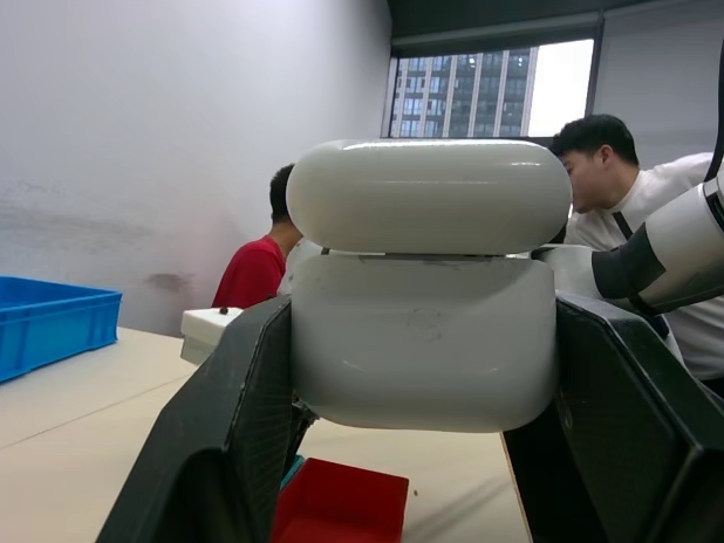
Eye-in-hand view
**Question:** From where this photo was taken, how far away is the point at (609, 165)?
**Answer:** About 964 mm

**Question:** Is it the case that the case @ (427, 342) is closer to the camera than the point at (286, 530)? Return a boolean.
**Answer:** True

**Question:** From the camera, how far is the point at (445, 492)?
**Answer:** About 384 mm

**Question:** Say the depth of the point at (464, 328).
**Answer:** About 83 mm

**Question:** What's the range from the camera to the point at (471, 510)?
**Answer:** About 360 mm

